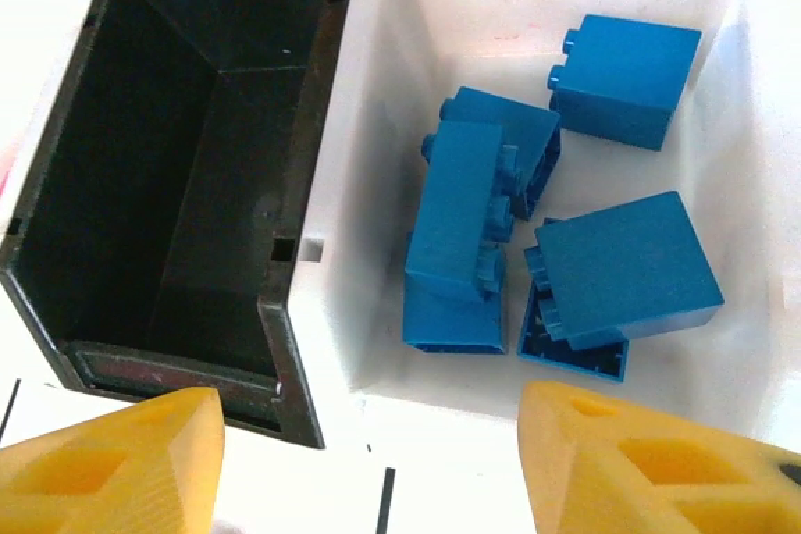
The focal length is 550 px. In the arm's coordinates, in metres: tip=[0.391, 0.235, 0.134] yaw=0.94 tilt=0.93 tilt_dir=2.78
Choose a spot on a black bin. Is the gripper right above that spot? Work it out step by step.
Black bin: at (175, 192)
Where the gripper would land: (453, 430)
Offset right in the picture ~ -0.133 m
Offset up in the picture ~ 0.112 m
Picture right, in the arm's axes = (cos(yaw), sin(yaw)) = (cos(0.94), sin(0.94)) = (0.590, 0.808)
Picture up, in the arm's axes = (-sin(yaw), cos(yaw)) = (-0.808, 0.590)
Move = offset right * picture right + offset up * picture up = -0.133 * (0.590, 0.808) + 0.112 * (-0.808, 0.590) = (-0.169, -0.041) m
New position = tip + move = (0.391, 0.235) + (-0.169, -0.041) = (0.222, 0.194) m
Length of the move = sqrt((-0.169)**2 + (-0.041)**2) = 0.174 m
Lined up (within 0.02 m)? 0.174 >= 0.02, so no
